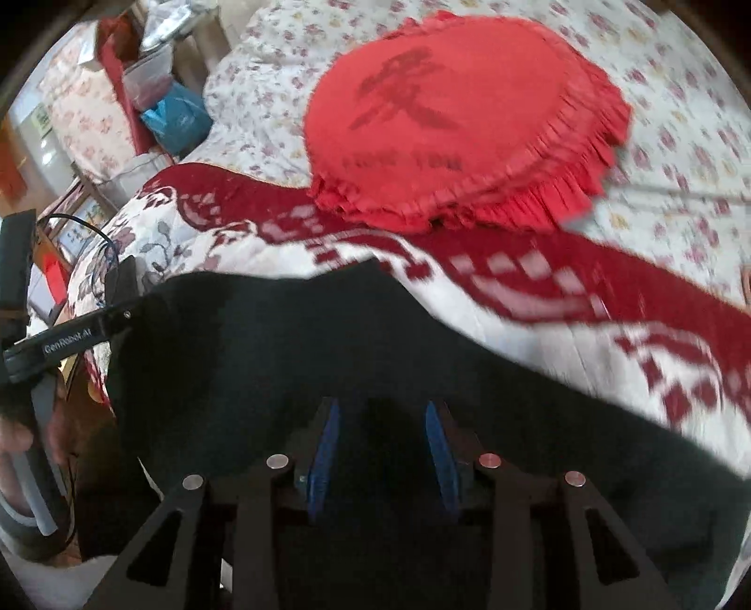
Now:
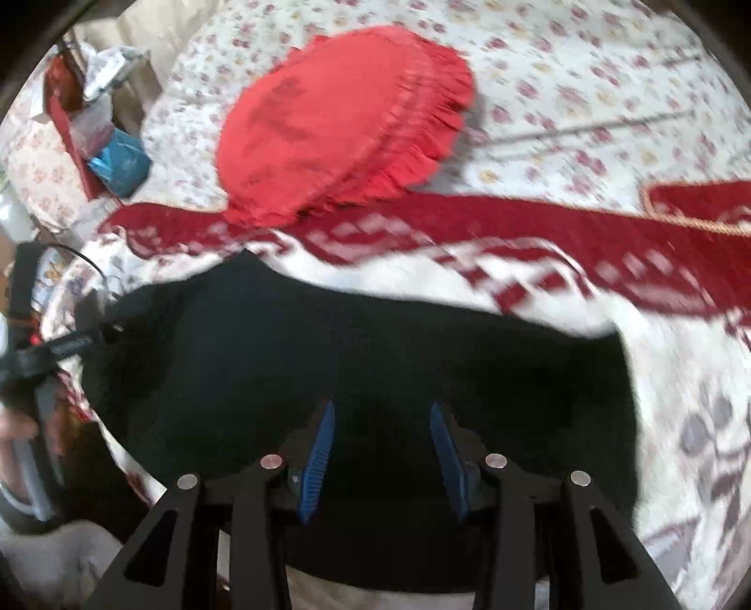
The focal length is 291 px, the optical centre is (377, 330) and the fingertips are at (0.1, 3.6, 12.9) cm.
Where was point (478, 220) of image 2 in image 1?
[645, 294]
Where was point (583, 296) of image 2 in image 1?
[721, 411]
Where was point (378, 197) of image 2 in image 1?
[529, 226]
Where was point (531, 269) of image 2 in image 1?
[691, 373]
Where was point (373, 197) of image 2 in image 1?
[523, 225]
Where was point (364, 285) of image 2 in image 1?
[549, 364]
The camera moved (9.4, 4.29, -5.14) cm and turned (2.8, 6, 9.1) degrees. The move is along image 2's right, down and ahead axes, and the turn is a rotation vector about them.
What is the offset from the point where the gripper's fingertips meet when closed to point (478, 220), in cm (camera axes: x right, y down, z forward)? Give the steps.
Same point in image 1: (645, 294)
Lens distortion: too large to triangulate
Depth by eye ≈ 22.4 cm
Right of the camera ≈ 8.6 cm
Down from the camera ≈ -9.4 cm
From the fingertips = (right, down, depth) - fingertips = (8.6, -9.4, 22.4) - (0.1, 3.6, 12.9) = (8.5, -13.0, 9.5) cm
Between the fingers? no
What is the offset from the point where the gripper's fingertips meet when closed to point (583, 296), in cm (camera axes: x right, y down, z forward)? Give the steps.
Same point in image 1: (721, 411)
Lens distortion: too large to triangulate
Depth by eye ≈ 13.9 cm
Right of the camera ≈ 12.1 cm
Down from the camera ≈ -2.0 cm
From the fingertips = (right, down, depth) - fingertips = (12.1, -2.0, 13.9) - (0.1, 3.6, 12.9) = (12.0, -5.6, 1.0) cm
Between the fingers? no
